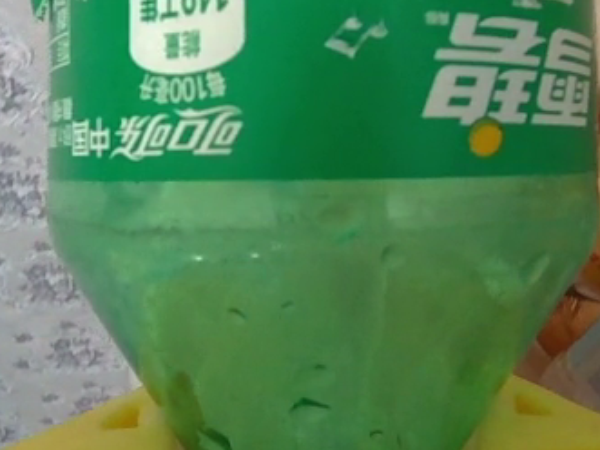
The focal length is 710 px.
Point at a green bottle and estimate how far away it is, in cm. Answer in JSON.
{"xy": [310, 115], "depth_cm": 5.7}
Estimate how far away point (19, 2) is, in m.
0.35
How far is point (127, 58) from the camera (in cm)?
6.0
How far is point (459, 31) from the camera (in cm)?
5.9
